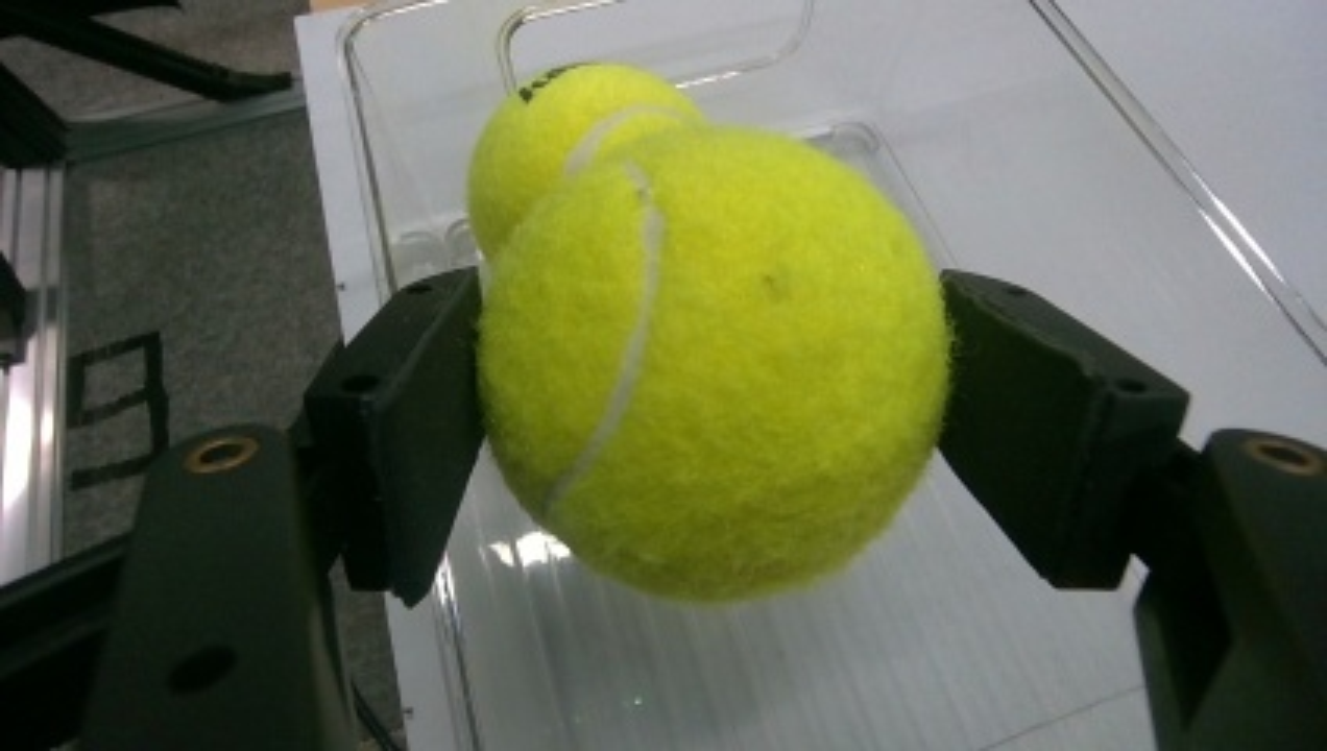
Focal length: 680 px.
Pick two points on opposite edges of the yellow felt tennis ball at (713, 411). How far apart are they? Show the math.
Real span ≈ 5.2 cm
Opposite edges: (713, 129), (713, 599)
Span in pixels = 599 − 129 = 470 px
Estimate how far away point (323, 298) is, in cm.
97.0
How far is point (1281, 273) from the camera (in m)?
0.21
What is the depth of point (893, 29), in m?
0.26
